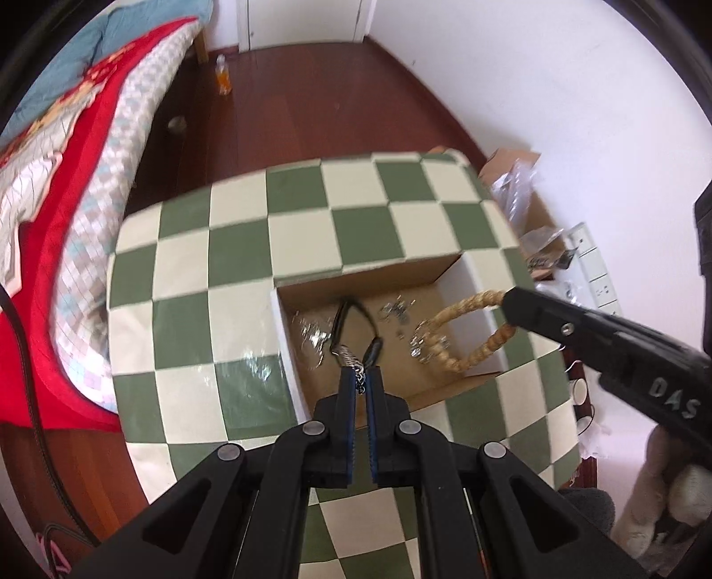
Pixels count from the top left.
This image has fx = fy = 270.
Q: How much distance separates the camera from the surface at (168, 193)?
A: 74.9 cm
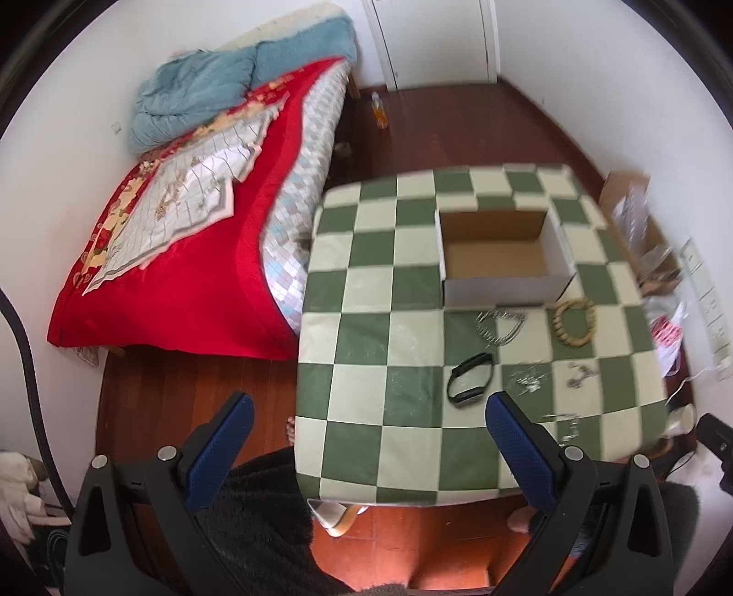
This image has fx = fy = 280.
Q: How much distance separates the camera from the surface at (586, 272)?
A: 33.9 cm
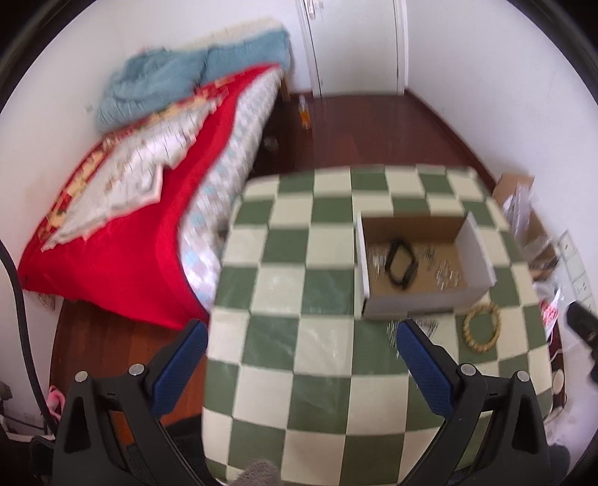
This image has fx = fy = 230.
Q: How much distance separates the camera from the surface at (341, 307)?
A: 30.2 cm
